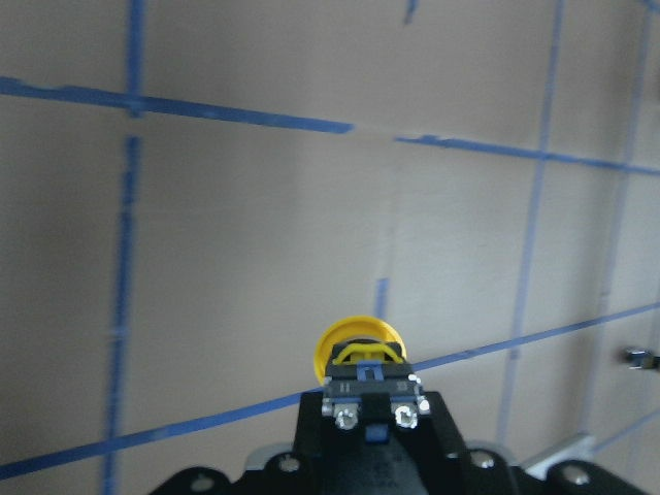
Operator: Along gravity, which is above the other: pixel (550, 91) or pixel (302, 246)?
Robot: pixel (550, 91)
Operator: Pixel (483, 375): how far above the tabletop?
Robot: 1.6 inches
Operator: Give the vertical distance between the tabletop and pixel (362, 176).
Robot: 0.0 inches
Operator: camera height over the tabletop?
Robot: 14.0 inches
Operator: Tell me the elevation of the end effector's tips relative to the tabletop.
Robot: 9.9 inches
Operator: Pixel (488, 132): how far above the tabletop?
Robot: 1.5 inches
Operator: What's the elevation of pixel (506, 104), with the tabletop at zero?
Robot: 1.7 inches
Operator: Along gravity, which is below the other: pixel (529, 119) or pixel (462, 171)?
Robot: pixel (462, 171)
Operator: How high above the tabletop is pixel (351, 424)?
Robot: 10.5 inches
